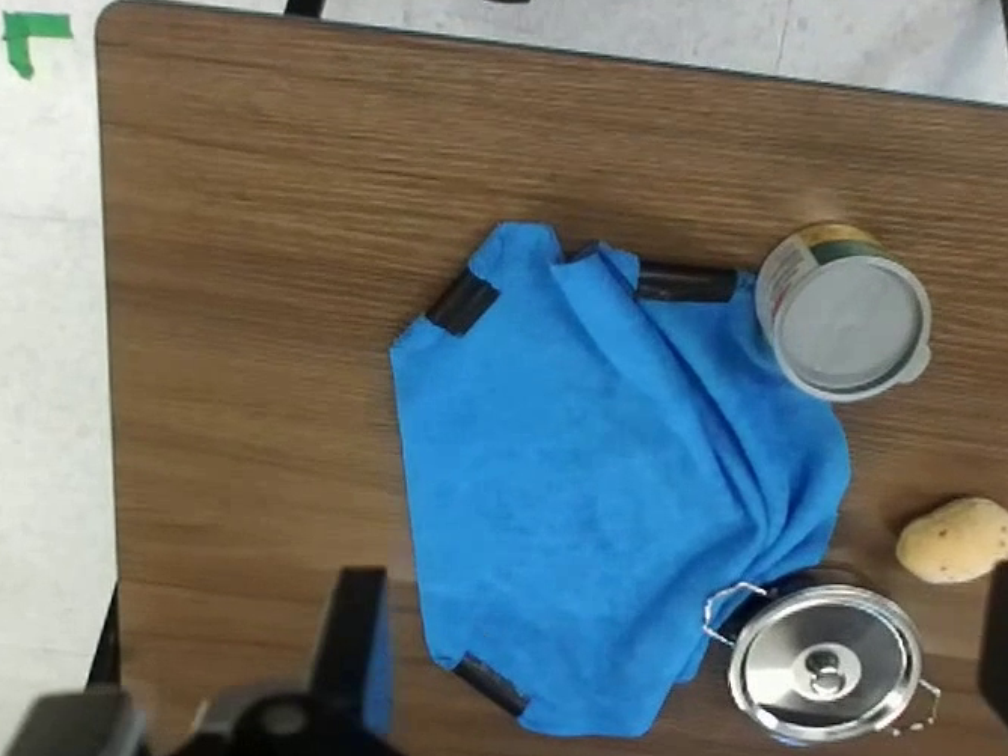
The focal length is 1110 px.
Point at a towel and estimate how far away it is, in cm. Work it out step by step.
Position in the image: (624, 463)
Edges: (437, 310), (714, 592)
Apparent span = sqrt((714 - 437)^2 + (592 - 310)^2) = 395 px
Real span ≈ 21.8 cm
Depth = focal length * real span / apparent span = 1110 * 21.8 / 395 = 61.3 cm
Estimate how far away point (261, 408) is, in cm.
59.2
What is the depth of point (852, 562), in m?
0.613
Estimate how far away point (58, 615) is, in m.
1.561
